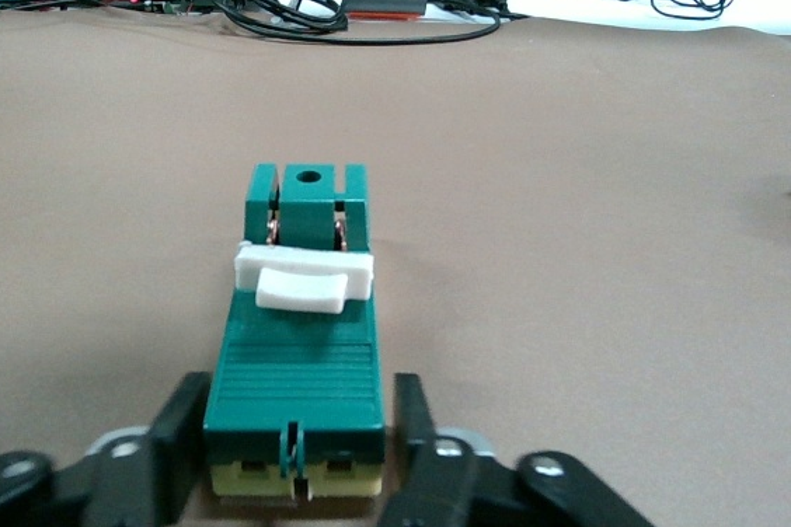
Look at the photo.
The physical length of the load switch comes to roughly 10.8 centimetres.
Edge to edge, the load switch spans 4.2 centimetres.
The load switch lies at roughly 14.4 centimetres from the camera.
